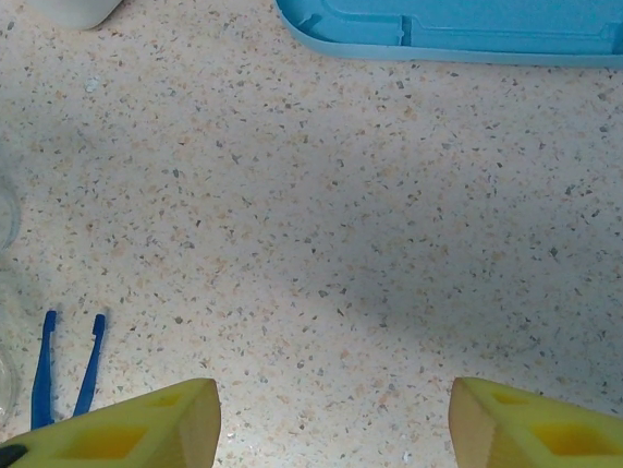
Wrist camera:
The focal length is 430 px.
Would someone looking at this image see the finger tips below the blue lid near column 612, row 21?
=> Yes.
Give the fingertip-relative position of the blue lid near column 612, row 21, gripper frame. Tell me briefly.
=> It's 141 millimeters right, 77 millimeters up and 171 millimeters forward.
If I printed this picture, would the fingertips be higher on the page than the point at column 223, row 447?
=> Yes.
